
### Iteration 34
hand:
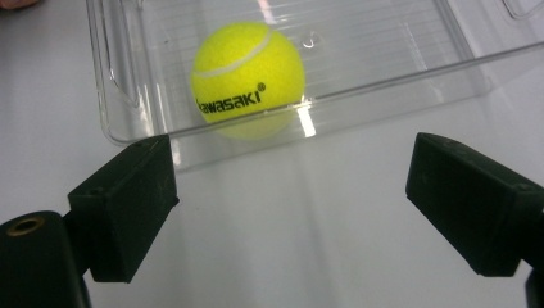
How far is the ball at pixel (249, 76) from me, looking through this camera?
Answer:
13.9 cm
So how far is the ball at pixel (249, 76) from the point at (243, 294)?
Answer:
13.5 cm

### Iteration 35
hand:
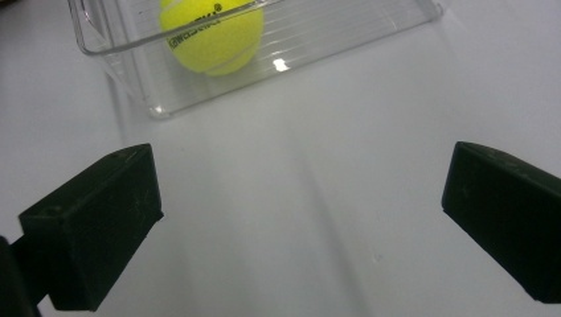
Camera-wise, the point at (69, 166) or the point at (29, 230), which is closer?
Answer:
The point at (29, 230)
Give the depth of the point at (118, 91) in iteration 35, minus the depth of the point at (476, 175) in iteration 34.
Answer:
15.2 cm
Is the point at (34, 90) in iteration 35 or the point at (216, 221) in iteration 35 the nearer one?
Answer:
The point at (216, 221) in iteration 35
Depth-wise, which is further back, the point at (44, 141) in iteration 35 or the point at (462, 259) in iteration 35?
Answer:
The point at (44, 141) in iteration 35
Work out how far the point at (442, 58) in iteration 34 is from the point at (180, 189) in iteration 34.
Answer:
22.4 cm
